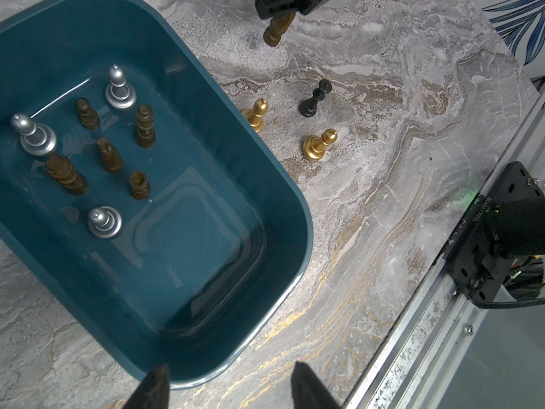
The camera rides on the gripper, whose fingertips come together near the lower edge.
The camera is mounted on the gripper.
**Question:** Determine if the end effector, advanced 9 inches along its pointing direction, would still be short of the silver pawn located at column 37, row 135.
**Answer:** no

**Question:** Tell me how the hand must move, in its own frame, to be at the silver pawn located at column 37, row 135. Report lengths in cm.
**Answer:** Shift 14.6 centimeters to the left, 5.4 centimeters up and 14.6 centimeters forward.

